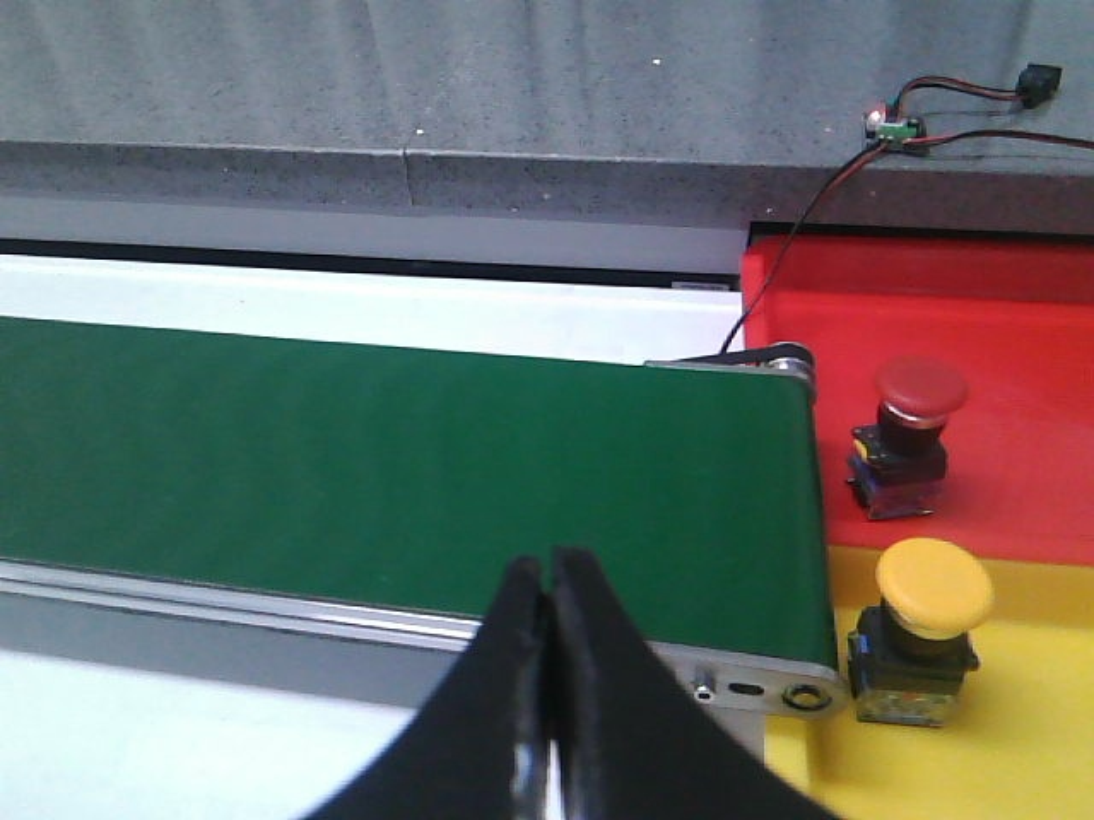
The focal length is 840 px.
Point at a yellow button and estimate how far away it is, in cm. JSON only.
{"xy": [941, 593], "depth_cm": 28.8}
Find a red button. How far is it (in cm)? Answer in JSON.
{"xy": [925, 388], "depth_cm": 36.7}
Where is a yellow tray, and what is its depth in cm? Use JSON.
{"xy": [1012, 755], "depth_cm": 32.1}
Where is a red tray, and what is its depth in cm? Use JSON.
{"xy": [994, 308], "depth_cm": 53.0}
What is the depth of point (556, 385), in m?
0.393
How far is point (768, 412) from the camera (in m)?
0.372
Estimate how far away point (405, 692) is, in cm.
35.0
